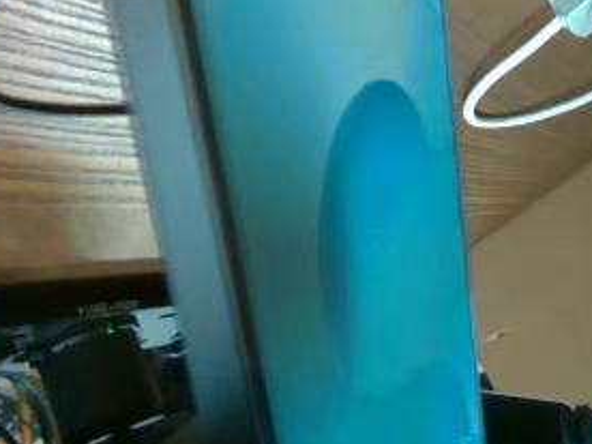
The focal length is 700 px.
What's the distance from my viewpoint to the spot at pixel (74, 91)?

I'd say 12.3 inches.

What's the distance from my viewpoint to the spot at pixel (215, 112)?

I'd say 2.5 inches.

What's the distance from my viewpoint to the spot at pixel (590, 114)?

I'd say 24.5 inches.

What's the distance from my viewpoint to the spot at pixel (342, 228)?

I'd say 3.4 inches.

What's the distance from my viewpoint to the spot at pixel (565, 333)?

I'd say 31.6 inches.

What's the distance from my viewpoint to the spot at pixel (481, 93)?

I'd say 18.4 inches.

